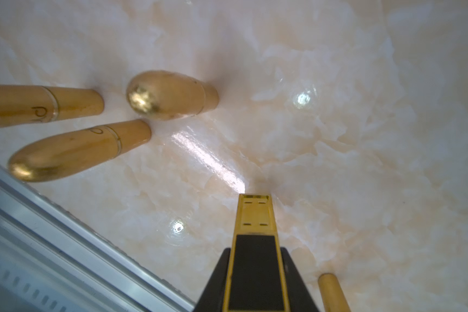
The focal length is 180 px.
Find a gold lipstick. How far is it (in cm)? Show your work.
Location: (335, 300)
Endpoints: (324, 306), (345, 297)
Apparent size = sqrt((345 - 324)**2 + (306 - 297)**2) = 23 px
True size ~ 1.8 cm
Distance = focal length * true size / apparent size = 180 * 1.8 / 23 = 14.1 cm
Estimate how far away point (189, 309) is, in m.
0.188
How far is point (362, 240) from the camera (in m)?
0.152
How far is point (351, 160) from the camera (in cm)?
13.5
